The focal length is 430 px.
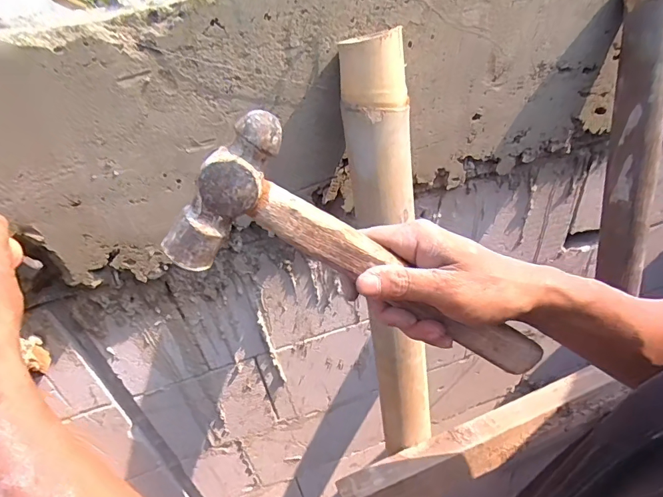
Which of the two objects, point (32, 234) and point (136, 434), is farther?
point (136, 434)

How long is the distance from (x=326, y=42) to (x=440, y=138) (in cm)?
17.1

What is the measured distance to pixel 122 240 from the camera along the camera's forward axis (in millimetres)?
449

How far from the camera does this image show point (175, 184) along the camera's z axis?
17.03 inches

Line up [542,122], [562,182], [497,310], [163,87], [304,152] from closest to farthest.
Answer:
[497,310] < [163,87] < [304,152] < [542,122] < [562,182]

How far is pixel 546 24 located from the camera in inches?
17.94

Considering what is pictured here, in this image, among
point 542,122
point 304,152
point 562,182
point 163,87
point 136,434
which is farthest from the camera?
point 136,434

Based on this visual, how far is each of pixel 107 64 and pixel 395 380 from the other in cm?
44.0

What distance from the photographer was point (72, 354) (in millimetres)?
541

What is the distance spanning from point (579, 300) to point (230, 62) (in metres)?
0.343

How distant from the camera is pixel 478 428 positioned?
0.545 metres

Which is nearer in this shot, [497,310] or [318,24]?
[497,310]

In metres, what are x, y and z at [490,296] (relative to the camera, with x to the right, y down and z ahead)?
(0.105, 0.032, 0.286)

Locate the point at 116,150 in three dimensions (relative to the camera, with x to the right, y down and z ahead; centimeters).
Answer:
(-19.7, -9.0, 39.8)

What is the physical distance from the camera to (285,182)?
47.1 cm

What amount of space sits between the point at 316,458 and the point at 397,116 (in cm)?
76.3

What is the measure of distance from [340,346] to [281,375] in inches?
4.09

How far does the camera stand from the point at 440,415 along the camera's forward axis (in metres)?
0.932

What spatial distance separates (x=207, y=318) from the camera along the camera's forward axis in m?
0.571

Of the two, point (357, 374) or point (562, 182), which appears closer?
point (562, 182)

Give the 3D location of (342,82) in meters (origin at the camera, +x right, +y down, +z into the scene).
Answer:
(0.010, -0.149, 0.388)

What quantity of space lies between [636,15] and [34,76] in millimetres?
572

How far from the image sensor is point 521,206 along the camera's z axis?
0.615 m
